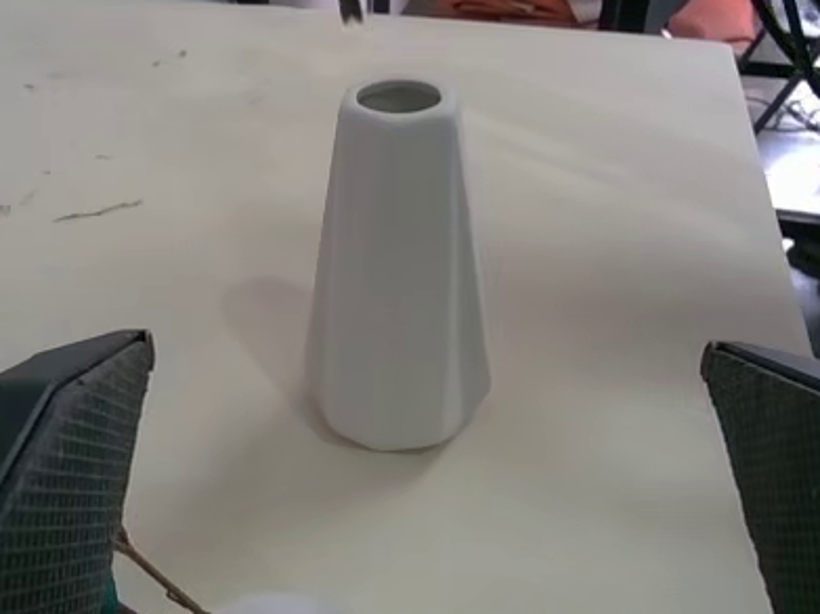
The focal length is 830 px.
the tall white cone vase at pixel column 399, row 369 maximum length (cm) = 14
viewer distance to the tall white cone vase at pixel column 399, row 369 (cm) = 31
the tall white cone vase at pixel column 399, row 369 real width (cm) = 6
